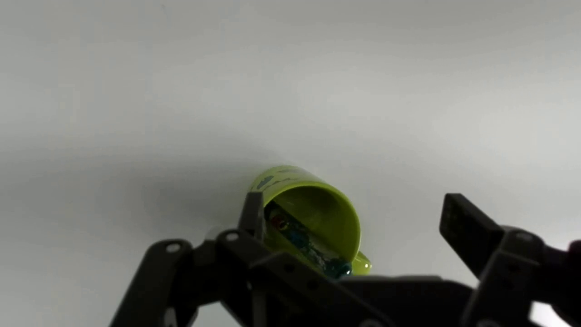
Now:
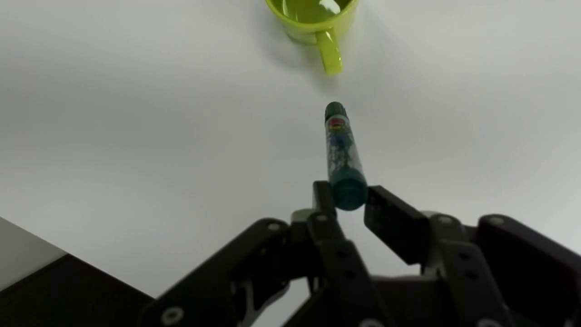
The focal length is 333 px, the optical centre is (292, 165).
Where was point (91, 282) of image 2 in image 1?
out of view
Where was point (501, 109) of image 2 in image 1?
hidden
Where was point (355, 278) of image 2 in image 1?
on the gripper
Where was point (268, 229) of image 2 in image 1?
on the gripper
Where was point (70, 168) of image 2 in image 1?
out of view
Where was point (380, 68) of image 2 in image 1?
hidden
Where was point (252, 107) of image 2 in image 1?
hidden
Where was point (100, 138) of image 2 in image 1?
out of view
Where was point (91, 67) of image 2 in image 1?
out of view
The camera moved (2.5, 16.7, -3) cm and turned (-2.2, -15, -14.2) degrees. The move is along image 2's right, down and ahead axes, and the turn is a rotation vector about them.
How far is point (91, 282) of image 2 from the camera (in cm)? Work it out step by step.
In image 1: out of view, so can't triangulate
Estimated depth ≈ 60.5 cm
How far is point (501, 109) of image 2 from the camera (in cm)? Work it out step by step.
In image 1: hidden, so can't triangulate
Estimated depth ≈ 35.3 cm
